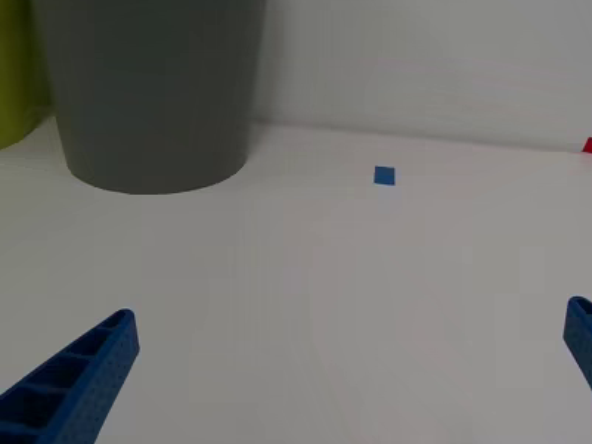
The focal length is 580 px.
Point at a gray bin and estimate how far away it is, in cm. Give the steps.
Location: (151, 31)
Edges: (40, 30), (257, 51)
Apparent size = √((257 - 40)² + (51 - 30)²) = 218 px
Real size ≈ 16.1 cm
Depth = focal length × real size / apparent size = 580 × 16.1 / 218 = 42.8 cm
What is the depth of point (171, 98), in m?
0.43
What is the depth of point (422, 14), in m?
0.58
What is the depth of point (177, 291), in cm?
35.6
